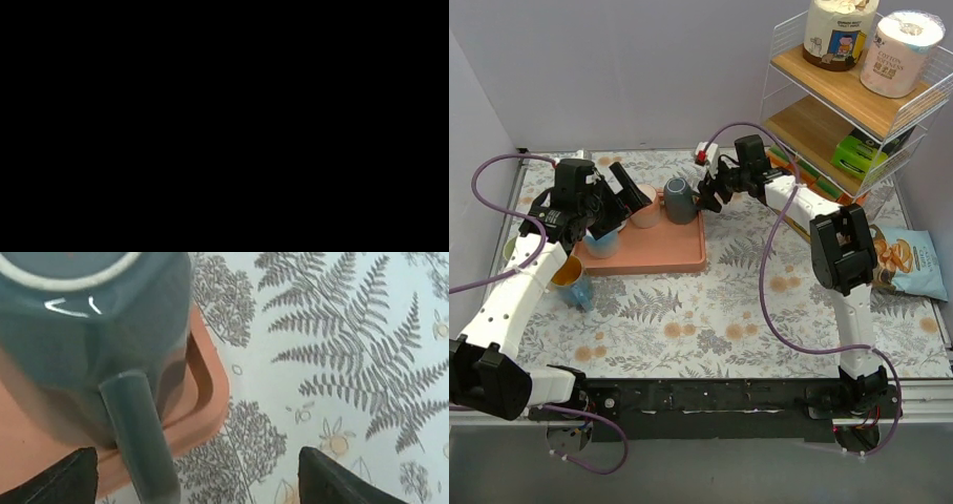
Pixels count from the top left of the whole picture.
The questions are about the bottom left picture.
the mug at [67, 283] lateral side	left
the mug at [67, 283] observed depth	12.1 centimeters
